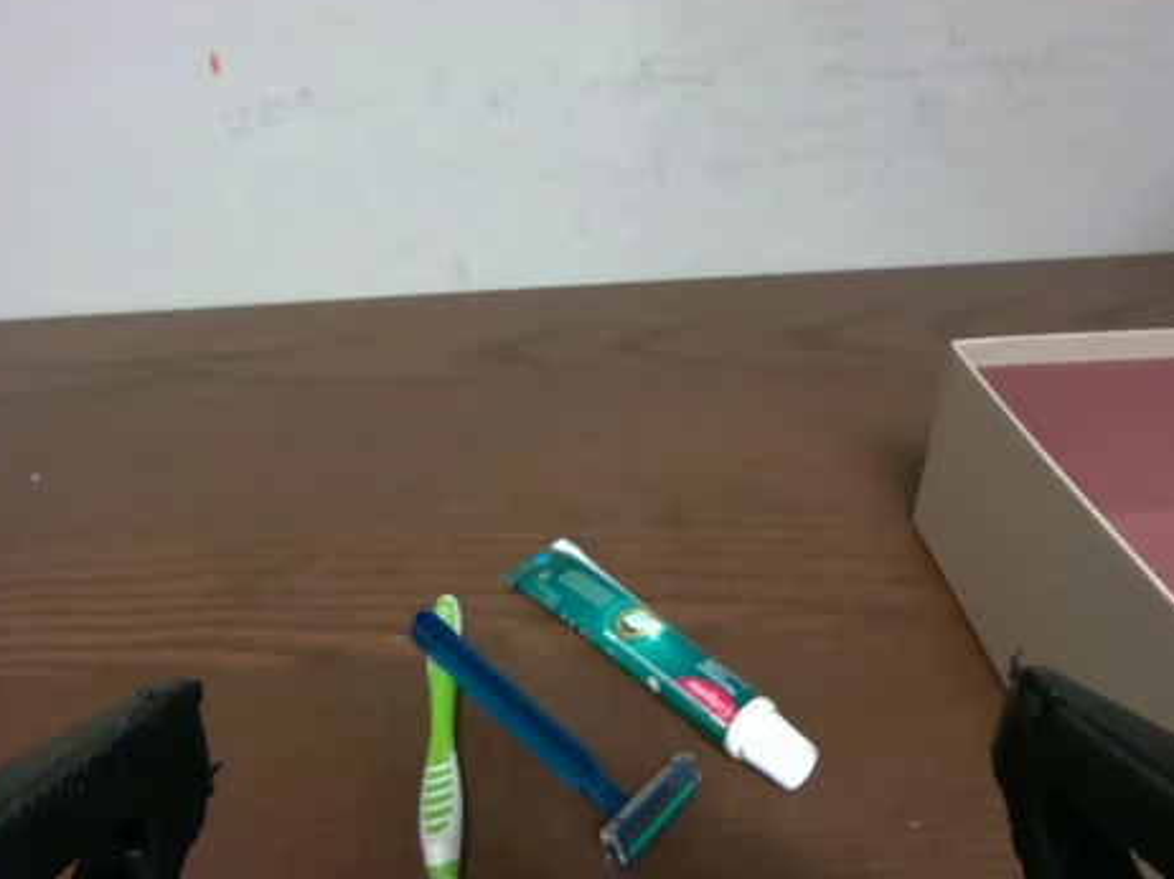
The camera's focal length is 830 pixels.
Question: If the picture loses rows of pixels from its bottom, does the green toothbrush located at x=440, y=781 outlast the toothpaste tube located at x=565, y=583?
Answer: No

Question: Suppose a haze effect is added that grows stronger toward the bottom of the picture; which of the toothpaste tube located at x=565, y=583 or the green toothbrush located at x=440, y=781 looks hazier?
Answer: The green toothbrush

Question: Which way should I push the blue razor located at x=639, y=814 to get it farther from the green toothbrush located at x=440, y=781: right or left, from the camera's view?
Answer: Right

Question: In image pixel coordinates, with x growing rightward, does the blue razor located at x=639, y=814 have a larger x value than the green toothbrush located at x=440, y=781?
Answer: Yes

